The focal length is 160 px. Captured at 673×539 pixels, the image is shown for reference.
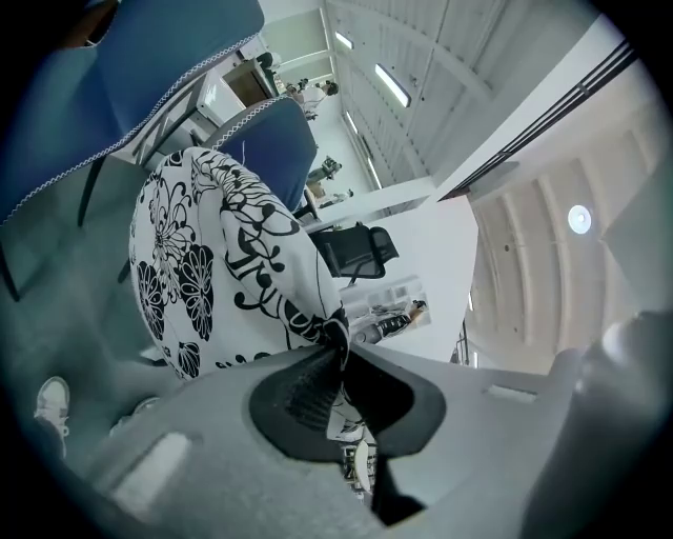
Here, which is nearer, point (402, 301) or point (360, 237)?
point (360, 237)

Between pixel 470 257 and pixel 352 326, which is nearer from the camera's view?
pixel 352 326

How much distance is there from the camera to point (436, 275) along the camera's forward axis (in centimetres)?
284.5

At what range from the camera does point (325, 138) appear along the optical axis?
462.6 cm

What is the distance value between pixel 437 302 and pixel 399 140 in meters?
3.470

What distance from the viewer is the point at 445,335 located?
2.897m

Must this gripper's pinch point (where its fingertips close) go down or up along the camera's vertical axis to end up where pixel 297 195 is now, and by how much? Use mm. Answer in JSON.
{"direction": "up", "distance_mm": 309}

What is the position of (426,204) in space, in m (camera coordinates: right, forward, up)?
(1.741, 2.789, 1.224)

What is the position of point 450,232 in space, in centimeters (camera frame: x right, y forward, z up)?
(230.2, 282.6, 71.0)

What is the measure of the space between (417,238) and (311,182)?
3.623 meters

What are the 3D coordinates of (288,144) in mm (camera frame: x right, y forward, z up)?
(-119, 320, 294)

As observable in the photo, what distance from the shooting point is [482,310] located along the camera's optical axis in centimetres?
455.5

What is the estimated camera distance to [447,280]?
2.838 m

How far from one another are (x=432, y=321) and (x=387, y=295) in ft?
3.836

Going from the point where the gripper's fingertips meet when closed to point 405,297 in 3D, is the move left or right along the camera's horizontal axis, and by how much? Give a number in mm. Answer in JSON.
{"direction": "right", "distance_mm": 1265}

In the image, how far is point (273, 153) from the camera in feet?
1.034

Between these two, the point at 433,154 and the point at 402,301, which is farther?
the point at 402,301

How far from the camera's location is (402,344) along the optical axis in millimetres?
2984

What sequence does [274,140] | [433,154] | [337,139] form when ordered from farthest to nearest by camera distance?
1. [337,139]
2. [433,154]
3. [274,140]

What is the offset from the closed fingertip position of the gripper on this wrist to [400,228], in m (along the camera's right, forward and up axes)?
(1.192, 2.806, 0.786)

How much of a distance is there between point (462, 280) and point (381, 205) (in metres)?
2.383

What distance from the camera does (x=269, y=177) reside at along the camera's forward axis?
15.28 inches

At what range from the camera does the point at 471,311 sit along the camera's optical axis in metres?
4.866

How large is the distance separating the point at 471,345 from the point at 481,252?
3.530 m

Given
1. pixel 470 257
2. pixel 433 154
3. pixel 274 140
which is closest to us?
pixel 274 140

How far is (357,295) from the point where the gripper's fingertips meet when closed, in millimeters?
2865

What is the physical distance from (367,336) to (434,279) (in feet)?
6.011
